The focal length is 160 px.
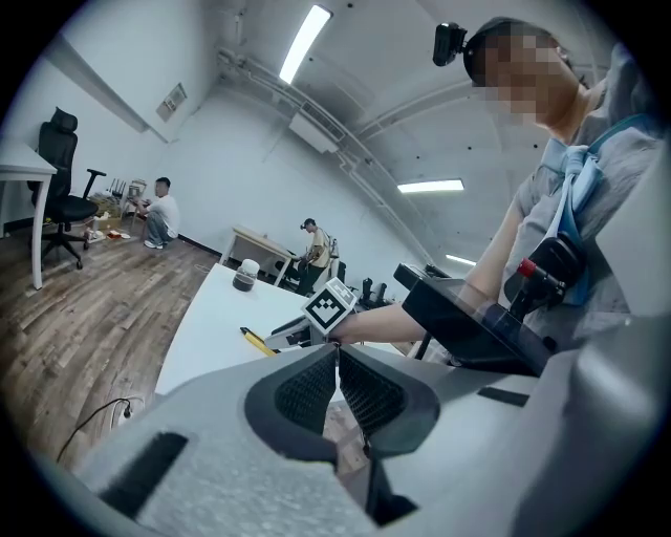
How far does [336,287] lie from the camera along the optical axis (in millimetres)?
285

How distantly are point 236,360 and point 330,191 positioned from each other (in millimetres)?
3645

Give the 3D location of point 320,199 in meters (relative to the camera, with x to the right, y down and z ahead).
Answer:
(-0.303, -1.504, 3.301)

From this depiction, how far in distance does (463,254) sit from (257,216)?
21.540 feet

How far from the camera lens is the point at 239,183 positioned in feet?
8.17

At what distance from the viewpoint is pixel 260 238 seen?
7.887ft

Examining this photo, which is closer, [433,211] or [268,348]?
[268,348]

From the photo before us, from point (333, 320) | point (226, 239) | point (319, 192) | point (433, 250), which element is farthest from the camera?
point (433, 250)

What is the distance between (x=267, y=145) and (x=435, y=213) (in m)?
4.52

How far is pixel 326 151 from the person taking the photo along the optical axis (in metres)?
3.03

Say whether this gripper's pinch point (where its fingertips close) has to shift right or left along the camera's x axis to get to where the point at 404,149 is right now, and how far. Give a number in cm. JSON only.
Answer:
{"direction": "right", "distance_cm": 135.8}

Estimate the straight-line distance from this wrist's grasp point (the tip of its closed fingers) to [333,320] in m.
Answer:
0.16

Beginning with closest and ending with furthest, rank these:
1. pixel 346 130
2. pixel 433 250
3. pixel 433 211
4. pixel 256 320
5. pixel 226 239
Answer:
pixel 256 320
pixel 346 130
pixel 226 239
pixel 433 211
pixel 433 250

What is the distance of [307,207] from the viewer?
3.23 metres

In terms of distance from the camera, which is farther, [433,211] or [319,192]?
[433,211]

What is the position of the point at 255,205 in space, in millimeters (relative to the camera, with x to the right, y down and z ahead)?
(-1513, -1219, 2748)

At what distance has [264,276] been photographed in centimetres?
317.1

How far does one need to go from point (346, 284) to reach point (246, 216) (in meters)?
2.92

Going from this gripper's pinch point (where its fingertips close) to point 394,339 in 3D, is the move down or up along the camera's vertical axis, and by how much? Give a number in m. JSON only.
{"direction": "down", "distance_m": 0.081}

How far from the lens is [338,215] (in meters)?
3.61

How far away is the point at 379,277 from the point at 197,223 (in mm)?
4747

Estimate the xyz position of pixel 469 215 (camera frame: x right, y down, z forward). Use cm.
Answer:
(336.1, -132.0, 314.2)

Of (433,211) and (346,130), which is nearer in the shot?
(346,130)

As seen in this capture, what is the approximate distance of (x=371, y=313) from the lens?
29.2 cm

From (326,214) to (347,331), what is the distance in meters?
3.46

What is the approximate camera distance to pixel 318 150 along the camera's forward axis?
9.026 feet

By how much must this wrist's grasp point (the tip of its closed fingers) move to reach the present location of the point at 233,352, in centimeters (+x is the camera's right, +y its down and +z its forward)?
(-20.2, 11.0, 14.5)
